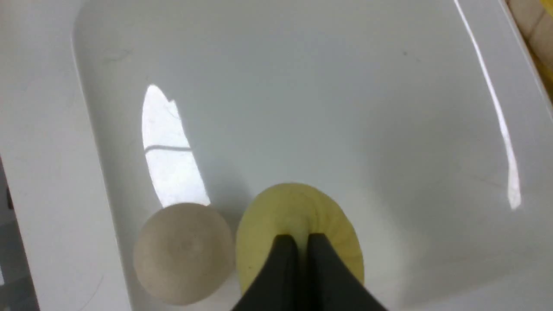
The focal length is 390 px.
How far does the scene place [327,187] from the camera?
21.6cm

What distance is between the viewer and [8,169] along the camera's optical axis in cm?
31.6

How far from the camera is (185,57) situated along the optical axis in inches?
10.15

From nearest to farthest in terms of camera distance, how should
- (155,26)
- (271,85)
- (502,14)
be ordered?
(502,14) → (271,85) → (155,26)

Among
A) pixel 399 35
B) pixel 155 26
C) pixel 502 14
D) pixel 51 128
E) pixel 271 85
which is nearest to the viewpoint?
pixel 502 14

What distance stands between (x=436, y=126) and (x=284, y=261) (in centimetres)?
13.4

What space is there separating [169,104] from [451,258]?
0.191 metres

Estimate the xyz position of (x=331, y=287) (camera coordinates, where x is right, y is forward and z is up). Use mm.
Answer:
(10, 85, -27)

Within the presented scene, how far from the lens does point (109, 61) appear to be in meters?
0.277

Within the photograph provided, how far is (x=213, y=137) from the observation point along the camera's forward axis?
9.64 inches

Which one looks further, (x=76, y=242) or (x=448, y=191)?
(x=76, y=242)

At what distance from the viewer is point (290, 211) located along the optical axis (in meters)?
0.124

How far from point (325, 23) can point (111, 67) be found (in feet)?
0.506

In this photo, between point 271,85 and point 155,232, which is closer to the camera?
point 155,232

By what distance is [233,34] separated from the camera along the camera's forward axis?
0.808ft

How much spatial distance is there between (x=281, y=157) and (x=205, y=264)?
0.072 m

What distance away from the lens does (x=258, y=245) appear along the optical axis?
126mm

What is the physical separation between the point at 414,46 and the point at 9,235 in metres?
0.339

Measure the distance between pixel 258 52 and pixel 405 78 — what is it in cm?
8.9

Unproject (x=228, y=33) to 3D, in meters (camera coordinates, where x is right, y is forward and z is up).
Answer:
(-0.035, 0.248, 0.082)

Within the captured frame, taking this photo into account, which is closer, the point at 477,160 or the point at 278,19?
the point at 477,160

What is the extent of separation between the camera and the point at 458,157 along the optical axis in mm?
193

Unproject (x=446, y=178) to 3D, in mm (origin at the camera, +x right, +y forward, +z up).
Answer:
(80, 194, -8)
